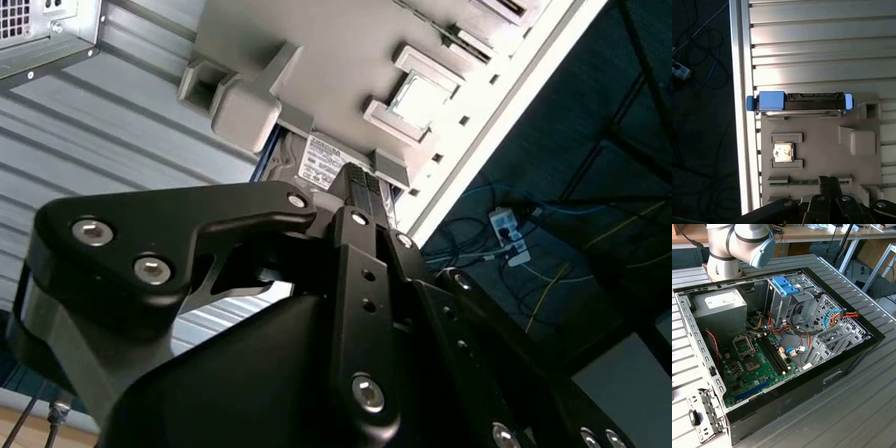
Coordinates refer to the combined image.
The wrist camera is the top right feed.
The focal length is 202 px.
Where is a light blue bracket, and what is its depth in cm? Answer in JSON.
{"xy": [771, 101], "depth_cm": 21.4}
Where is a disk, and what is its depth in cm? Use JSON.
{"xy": [800, 101], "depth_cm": 22.0}
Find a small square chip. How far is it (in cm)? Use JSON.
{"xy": [784, 152], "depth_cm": 35.2}
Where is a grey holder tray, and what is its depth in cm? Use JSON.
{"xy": [822, 143], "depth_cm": 36.6}
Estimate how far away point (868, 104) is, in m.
0.34
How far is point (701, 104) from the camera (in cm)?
117.7
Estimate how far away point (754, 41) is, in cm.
37.7
